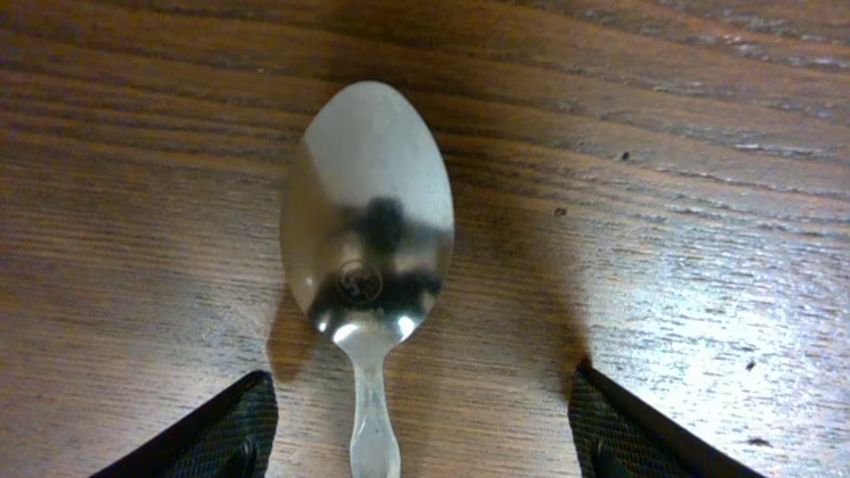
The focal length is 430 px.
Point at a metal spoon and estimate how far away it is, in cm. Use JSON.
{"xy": [367, 221], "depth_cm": 6.7}
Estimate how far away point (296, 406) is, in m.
0.104
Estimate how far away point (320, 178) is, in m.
0.068
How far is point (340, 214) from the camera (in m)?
0.067
